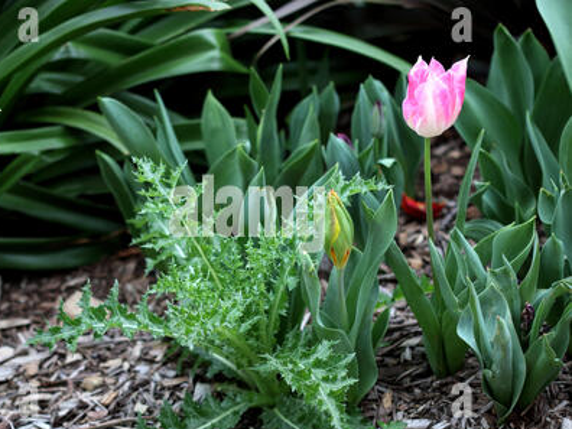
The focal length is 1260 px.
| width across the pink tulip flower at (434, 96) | 4 cm. |
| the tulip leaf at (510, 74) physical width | 4 cm. |
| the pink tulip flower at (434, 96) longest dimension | 6 cm. |
